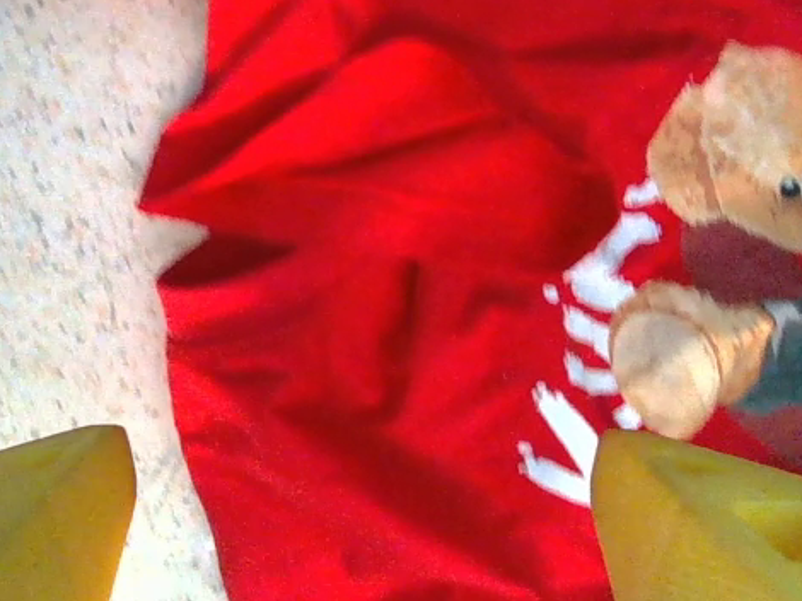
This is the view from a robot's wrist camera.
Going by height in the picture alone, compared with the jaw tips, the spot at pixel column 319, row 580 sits lower.
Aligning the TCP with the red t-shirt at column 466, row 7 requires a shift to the right.
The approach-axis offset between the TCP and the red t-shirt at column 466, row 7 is 0.16 meters.
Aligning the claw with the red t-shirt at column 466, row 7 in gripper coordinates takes 0.03 meters to the right and 0.04 meters up.
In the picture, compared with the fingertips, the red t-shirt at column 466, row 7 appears higher.
